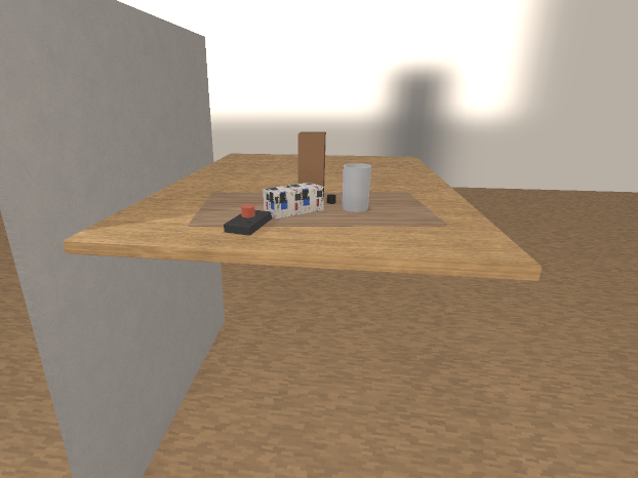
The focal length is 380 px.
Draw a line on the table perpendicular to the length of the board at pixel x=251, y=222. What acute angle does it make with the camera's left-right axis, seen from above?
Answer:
roughly 15°
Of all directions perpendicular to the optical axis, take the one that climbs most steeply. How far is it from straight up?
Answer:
roughly 21°
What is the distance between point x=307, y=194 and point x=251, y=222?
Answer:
roughly 166 mm
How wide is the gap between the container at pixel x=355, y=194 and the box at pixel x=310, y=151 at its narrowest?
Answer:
roughly 51 mm
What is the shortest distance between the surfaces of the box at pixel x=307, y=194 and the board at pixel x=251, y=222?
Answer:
roughly 7 mm
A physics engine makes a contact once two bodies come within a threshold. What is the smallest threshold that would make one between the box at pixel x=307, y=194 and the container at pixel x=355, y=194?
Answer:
roughly 49 mm
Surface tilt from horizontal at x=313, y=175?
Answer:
roughly 90°
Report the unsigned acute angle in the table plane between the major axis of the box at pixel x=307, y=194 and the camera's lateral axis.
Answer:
roughly 35°
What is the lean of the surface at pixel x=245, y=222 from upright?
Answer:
roughly 87°
